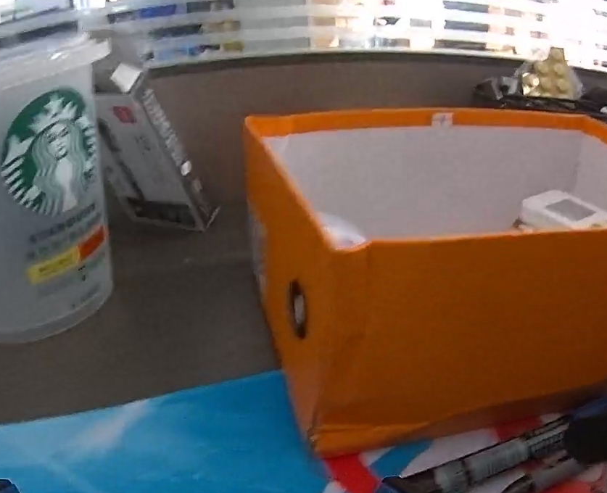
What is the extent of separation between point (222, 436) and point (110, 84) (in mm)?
234

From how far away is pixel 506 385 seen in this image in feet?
0.745

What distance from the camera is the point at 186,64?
0.441 meters

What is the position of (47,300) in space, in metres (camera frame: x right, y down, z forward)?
(-0.155, 0.030, 0.303)

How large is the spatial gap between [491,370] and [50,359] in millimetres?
244

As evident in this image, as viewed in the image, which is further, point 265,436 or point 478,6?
point 478,6

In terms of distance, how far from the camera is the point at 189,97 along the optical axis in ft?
1.481

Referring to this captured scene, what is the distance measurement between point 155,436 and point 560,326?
0.194 m

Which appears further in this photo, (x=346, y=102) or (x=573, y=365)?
(x=346, y=102)

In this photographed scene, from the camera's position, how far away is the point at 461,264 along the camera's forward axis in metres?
0.194

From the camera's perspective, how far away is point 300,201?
22.0cm

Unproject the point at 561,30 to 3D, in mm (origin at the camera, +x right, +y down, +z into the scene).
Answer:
(293, -249, 522)

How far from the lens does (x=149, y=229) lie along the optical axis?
0.447m

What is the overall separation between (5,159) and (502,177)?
1.149ft

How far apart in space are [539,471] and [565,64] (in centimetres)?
46.6

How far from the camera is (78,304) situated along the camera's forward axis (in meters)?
0.323

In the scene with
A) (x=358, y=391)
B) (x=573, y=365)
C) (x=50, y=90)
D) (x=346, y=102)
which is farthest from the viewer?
(x=346, y=102)

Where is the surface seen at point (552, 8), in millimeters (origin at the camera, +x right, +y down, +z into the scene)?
(278, -268, 509)

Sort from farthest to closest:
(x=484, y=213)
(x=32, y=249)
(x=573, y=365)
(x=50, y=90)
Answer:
(x=484, y=213) → (x=32, y=249) → (x=50, y=90) → (x=573, y=365)

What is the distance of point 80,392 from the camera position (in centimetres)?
26.7

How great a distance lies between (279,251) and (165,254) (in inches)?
6.33

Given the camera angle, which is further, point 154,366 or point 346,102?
point 346,102

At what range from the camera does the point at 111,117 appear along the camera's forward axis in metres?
0.353
